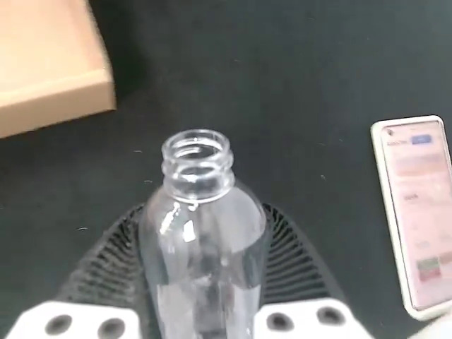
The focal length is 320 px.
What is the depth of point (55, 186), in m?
0.206
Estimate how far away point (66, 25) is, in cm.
21.5
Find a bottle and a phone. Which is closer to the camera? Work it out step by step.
Bottle: pixel (201, 234), depth ≈ 10.2 cm
Phone: pixel (417, 212), depth ≈ 26.6 cm
Depths: 10.2 < 26.6
Answer: bottle
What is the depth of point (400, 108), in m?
0.275
